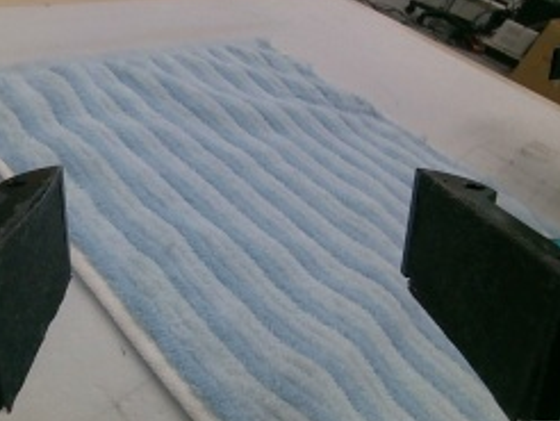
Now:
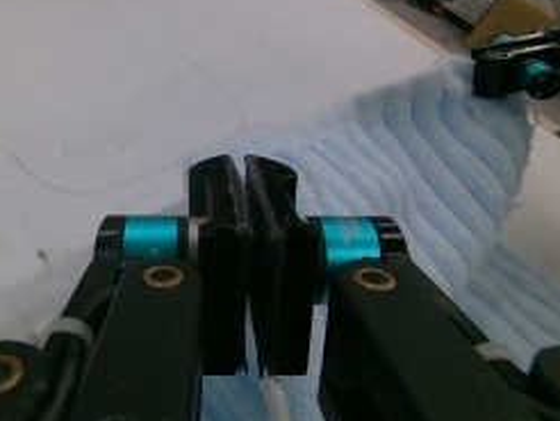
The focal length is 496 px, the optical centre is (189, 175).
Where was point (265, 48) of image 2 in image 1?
[342, 89]
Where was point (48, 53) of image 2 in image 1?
[143, 104]
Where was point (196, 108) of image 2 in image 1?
[291, 150]
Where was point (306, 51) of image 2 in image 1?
[382, 89]
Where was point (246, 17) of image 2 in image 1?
[318, 60]
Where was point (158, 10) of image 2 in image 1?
[234, 58]
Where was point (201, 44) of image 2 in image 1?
[281, 88]
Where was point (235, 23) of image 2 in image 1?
[309, 67]
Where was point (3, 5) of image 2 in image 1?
[94, 62]
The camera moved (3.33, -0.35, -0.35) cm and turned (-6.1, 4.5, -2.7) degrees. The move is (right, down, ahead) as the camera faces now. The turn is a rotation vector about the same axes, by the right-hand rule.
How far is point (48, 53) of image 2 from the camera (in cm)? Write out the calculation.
In image 1: (143, 104)
Lens distortion: small
Corrected for the turn = (143, 104) rotated by (6.1, -4.5, 2.7) degrees = (107, 45)
Shift in x = 107 − 48 = 59 px
Pixels from centre = 107 − 189 = -82 px
Depth = (focal length × move right − pixels from centre × move ahead) / shift = (496 × 3.33 − (-82) × (-0.35)) / 59 = (1651.68 − 28.7) / 59 = 1622.98 / 59 = 27.5 cm
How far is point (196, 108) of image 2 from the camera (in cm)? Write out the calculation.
In image 1: (291, 150)
Lens distortion: small
Corrected for the turn = (291, 150) rotated by (6.1, -4.5, 2.7) degrees = (254, 101)
Shift in x = 254 − 196 = 58 px
Pixels from centre = 254 − 189 = 65 px
Depth = (focal length × move right − pixels from centre × move ahead) / shift = (496 × 3.33 − 65 × (-0.35)) / 58 = (1651.68 − (-22.75)) / 58 = 1674.43 / 58 = 28.9 cm
